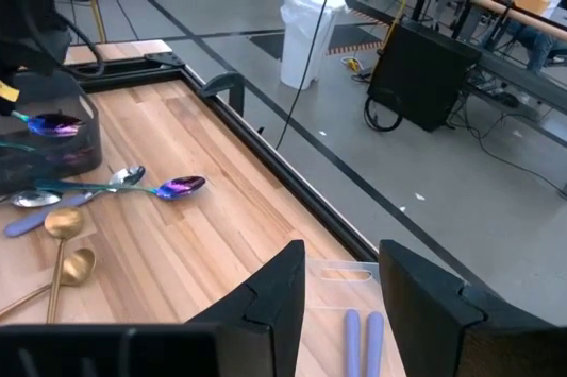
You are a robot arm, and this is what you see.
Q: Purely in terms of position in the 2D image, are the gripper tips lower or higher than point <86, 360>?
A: Higher.
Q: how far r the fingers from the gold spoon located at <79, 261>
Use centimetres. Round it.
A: 39 centimetres.
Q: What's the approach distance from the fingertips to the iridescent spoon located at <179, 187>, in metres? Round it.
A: 0.35 metres.
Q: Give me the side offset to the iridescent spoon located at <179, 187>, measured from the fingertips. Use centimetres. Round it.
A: 20 centimetres to the left.
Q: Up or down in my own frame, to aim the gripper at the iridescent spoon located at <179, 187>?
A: Down.
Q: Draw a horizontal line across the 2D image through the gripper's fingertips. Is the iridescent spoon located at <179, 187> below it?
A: No.
